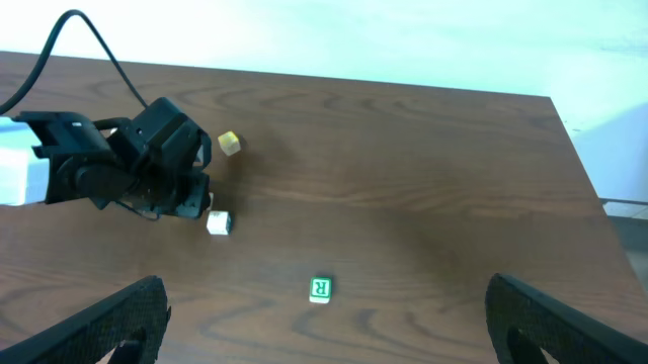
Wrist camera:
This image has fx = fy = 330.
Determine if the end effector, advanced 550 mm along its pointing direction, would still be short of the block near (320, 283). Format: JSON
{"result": false}
